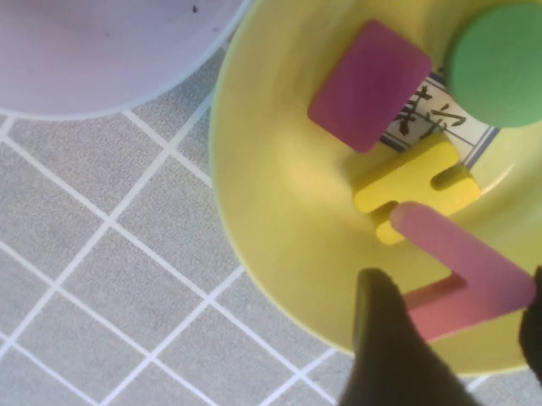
which of the spot at pixel (218,149) and the spot at pixel (25,219) does the camera see from farther away

spot at pixel (25,219)

Find a magenta square. Give the pixel, then the depth in cm.

(370,85), 14.9 centimetres

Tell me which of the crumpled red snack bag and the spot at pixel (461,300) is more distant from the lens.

not in frame

I want to know how far the spot at pixel (296,256) is from the camera. Use cm. Just the number.

15.7

